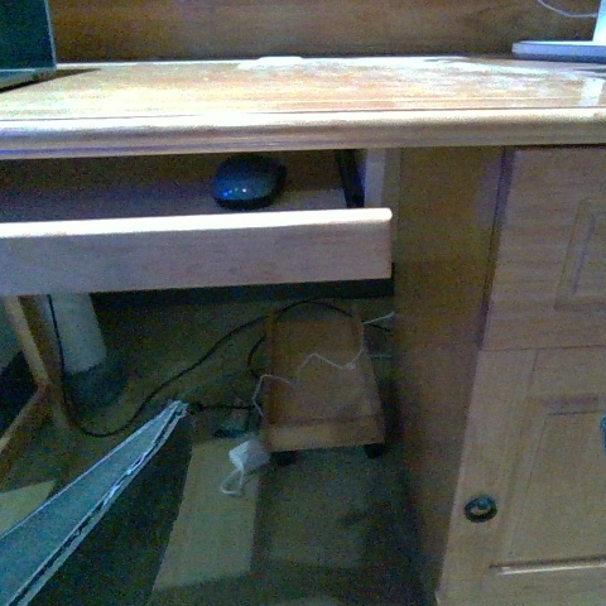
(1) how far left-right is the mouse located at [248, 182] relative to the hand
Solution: Probably 3.4 inches to the left.
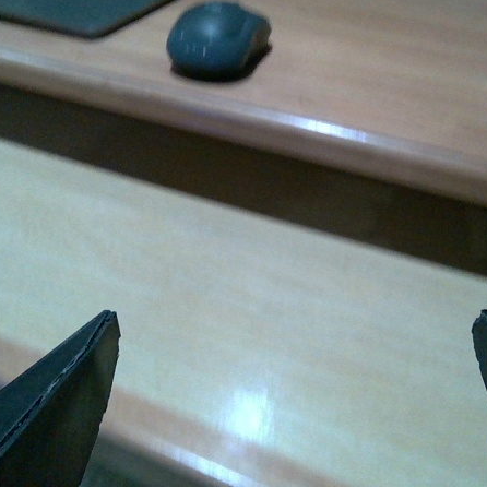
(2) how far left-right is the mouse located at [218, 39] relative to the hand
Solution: Probably 1.4 inches to the left.
